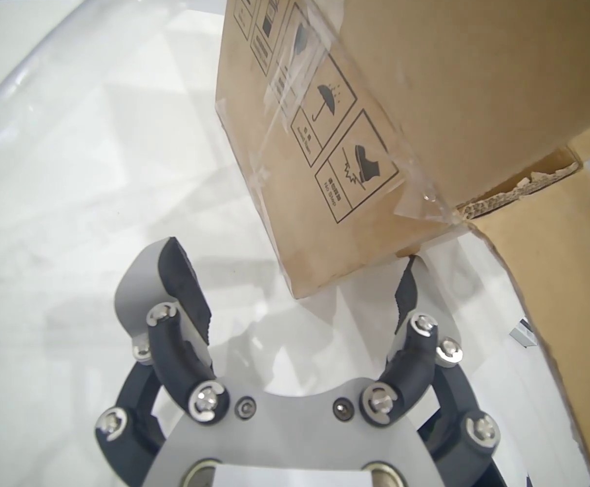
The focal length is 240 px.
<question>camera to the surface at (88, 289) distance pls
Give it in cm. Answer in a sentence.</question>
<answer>The surface at (88, 289) appears at a camera distance of 16.1 cm.</answer>
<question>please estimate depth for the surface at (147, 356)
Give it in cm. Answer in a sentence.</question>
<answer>The estimated depth of the surface at (147, 356) from the camera is 7.9 cm.</answer>
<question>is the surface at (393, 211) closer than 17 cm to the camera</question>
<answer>Yep.</answer>
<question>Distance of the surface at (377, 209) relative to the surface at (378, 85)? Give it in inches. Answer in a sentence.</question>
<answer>The actual distance between the surface at (378, 85) and the surface at (377, 209) is close to 1.9 in.</answer>
